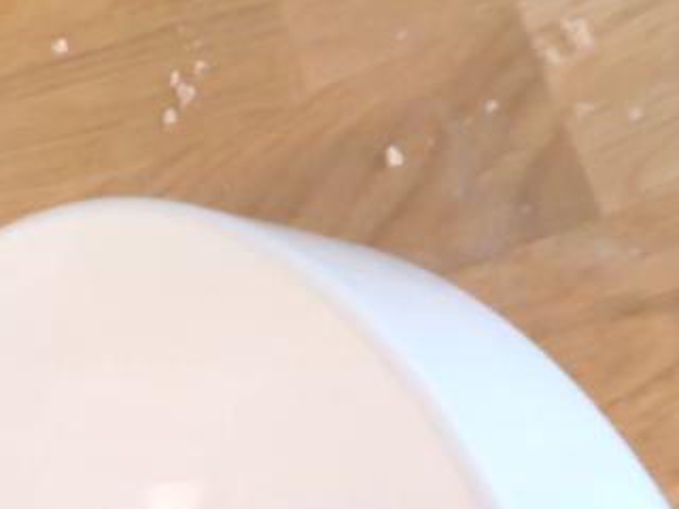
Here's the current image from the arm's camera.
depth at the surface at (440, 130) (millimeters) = 281
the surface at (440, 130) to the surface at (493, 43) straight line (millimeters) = 22
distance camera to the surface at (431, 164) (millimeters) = 280
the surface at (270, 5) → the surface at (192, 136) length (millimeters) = 36
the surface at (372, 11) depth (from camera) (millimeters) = 289
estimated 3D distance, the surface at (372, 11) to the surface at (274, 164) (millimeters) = 41
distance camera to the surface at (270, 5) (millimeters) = 297
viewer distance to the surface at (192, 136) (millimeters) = 298
